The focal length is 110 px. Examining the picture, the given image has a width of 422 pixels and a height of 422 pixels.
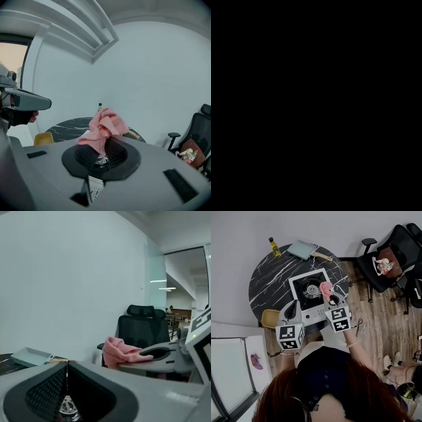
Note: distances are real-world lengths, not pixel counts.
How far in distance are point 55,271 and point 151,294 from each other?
174.6 centimetres

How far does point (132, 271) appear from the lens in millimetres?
1637

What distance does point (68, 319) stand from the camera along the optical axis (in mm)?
1026

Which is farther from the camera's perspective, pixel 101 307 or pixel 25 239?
pixel 101 307

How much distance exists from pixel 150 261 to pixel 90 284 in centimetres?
147.1

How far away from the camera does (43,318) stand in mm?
859

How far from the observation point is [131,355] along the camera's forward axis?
7.72 inches

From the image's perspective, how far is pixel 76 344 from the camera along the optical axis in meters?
1.128

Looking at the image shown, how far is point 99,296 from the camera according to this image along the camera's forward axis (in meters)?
1.255

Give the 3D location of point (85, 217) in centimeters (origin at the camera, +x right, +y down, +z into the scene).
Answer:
(-15.6, -118.1, 101.9)

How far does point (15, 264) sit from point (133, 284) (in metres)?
1.534

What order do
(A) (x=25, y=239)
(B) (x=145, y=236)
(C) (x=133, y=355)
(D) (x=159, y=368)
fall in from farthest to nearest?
(B) (x=145, y=236)
(A) (x=25, y=239)
(C) (x=133, y=355)
(D) (x=159, y=368)

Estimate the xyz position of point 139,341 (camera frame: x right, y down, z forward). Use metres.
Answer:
(0.429, 0.304, 1.412)

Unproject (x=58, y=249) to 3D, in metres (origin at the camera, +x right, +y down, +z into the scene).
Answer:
(-0.410, -0.640, 0.870)

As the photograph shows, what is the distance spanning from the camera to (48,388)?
0.070 metres

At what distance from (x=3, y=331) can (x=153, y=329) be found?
1.634 m

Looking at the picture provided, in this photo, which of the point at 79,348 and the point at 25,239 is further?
the point at 79,348

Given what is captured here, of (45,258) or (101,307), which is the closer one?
(45,258)

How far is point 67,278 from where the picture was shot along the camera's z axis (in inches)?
38.12

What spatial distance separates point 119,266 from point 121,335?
90.7 centimetres

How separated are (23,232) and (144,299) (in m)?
1.931

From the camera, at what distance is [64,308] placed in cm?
98.6

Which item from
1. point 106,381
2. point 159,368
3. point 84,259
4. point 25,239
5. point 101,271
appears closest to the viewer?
point 106,381
